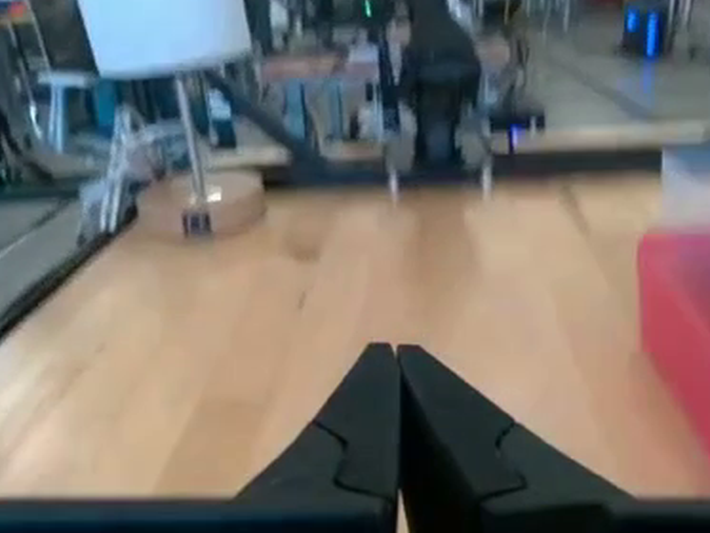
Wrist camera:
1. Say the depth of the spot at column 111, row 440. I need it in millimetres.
Around 356 millimetres.
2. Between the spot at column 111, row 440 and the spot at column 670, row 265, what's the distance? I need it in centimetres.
I'd say 36.5 centimetres.
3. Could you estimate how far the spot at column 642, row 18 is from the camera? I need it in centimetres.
Around 509.0 centimetres.
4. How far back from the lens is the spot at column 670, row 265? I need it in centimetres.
40.5 centimetres or so.
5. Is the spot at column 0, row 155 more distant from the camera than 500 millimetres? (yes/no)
Yes.
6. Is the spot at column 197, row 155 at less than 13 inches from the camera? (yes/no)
No.
